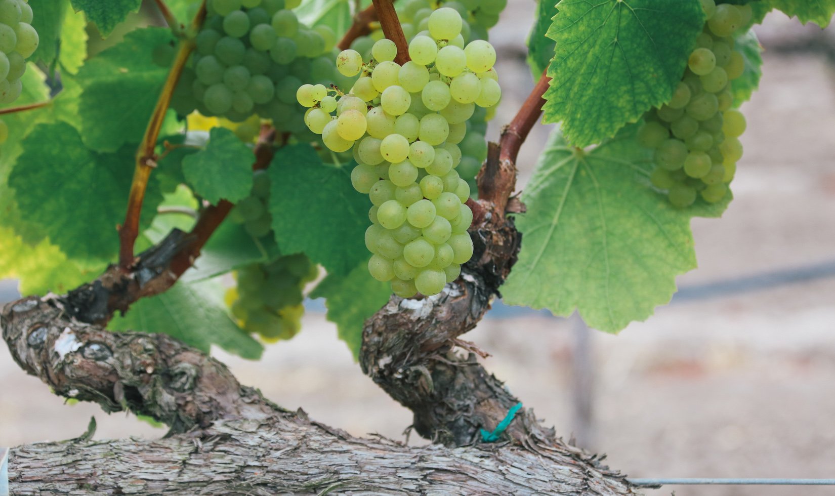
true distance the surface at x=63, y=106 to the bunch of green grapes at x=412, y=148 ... 35.1 cm.
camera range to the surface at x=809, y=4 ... 66.4 cm.
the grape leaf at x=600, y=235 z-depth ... 76.1 cm.
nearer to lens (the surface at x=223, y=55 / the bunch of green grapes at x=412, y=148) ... The bunch of green grapes at x=412, y=148.
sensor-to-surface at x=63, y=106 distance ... 81.8 cm.
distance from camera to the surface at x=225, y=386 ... 72.5 cm.
